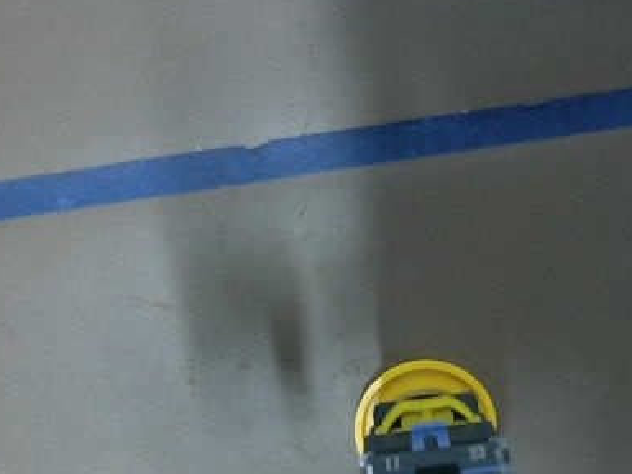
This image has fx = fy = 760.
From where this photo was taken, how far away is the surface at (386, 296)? about 0.203 metres
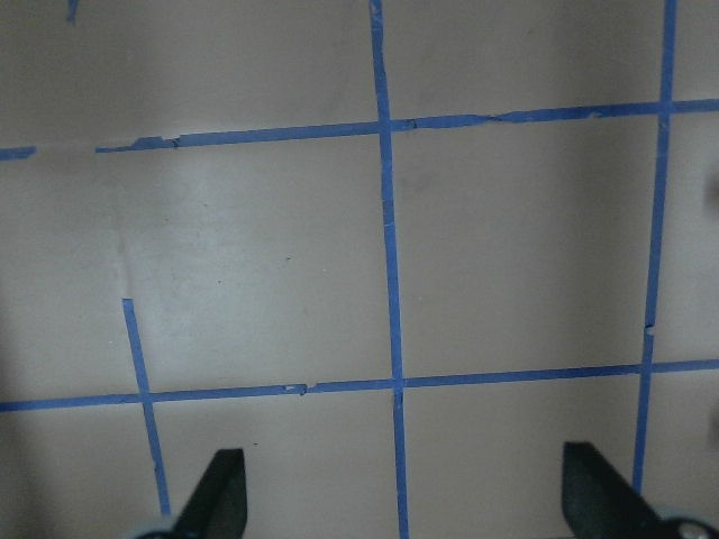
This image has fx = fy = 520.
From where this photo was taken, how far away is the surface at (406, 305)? about 0.486 metres
